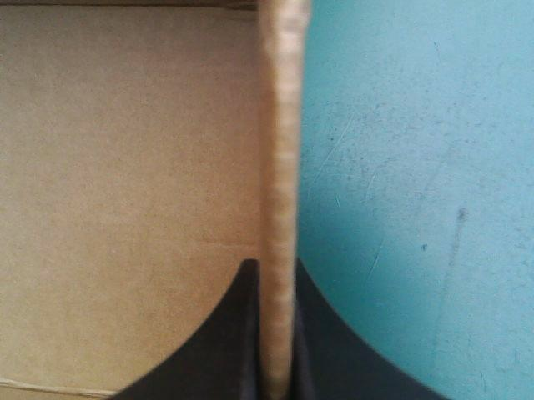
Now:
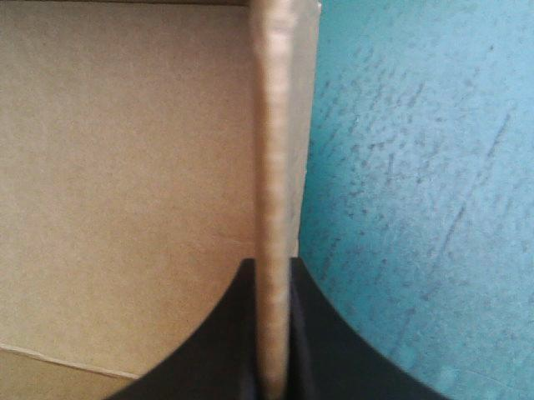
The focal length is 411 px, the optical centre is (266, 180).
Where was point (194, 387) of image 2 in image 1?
on the gripper
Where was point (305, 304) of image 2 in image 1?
on the gripper
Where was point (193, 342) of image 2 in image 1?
on the gripper
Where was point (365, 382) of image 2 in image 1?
on the gripper
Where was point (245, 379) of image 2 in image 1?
on the gripper
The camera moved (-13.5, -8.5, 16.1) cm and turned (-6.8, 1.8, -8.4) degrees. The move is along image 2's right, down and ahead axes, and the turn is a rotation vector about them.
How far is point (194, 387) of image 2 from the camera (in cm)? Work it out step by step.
Same point in image 1: it moves with the camera, so can't triangulate
Estimated depth ≈ 6.1 cm
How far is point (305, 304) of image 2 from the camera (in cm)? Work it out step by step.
Same point in image 1: it moves with the camera, so can't triangulate
Estimated depth ≈ 9.1 cm
